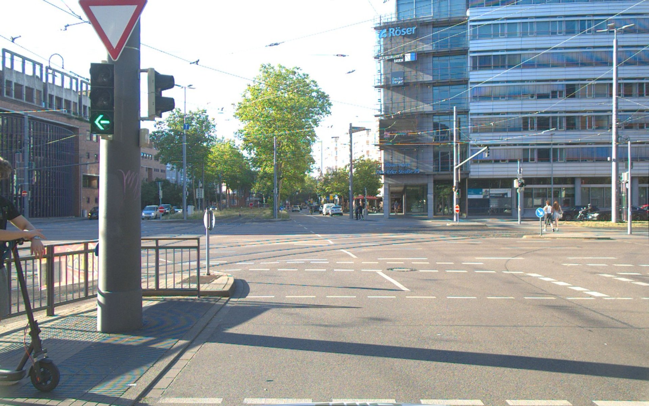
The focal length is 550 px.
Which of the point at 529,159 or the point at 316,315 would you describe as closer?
the point at 316,315

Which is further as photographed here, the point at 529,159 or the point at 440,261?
the point at 529,159

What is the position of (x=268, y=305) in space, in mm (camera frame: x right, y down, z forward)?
(-958, 1583, 8560)

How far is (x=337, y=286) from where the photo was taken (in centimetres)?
1065

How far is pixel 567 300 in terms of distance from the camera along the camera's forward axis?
9248 mm

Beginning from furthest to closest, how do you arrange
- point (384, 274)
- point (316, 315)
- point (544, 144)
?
point (544, 144), point (384, 274), point (316, 315)

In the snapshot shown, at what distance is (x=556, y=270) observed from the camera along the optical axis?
44.9 feet

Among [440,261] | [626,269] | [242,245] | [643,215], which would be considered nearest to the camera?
[626,269]

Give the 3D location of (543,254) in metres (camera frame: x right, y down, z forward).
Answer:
(6.82, 1.67, 17.39)

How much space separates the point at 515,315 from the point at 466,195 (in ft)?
183

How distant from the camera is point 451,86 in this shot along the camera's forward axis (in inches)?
2455

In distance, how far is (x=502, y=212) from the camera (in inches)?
2415

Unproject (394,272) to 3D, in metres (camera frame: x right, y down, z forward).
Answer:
(1.54, 1.64, 12.87)

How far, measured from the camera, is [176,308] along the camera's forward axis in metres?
8.23

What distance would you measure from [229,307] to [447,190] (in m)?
60.9

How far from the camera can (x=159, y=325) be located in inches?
278

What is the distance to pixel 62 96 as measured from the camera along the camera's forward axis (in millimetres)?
78440

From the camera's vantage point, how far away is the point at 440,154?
6222 centimetres

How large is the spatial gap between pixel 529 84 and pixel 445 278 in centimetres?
5259

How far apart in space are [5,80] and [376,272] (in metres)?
69.7

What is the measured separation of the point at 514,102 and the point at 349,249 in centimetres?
4551

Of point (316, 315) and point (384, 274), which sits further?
point (384, 274)

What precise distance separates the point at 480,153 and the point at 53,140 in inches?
2127
